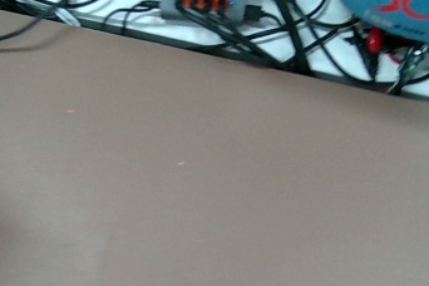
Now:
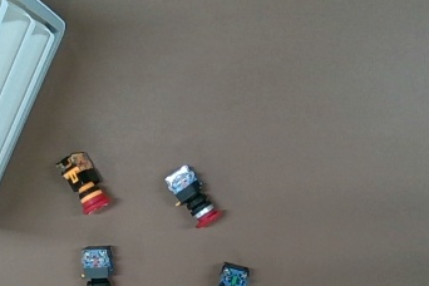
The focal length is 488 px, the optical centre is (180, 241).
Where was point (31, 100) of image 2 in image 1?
out of view
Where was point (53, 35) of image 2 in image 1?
out of view
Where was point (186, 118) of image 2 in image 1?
out of view
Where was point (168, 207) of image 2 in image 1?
out of view
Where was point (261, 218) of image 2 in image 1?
out of view
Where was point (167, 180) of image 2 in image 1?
out of view
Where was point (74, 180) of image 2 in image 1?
out of view
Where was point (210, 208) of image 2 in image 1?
out of view
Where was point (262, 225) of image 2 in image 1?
out of view
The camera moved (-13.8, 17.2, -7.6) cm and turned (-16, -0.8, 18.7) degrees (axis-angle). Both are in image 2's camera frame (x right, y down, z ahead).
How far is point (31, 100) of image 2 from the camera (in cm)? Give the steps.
Same point in image 1: out of view, so can't triangulate
Estimated depth ≈ 61.9 cm
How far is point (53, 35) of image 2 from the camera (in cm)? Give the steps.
Same point in image 1: out of view, so can't triangulate
Estimated depth ≈ 58.9 cm
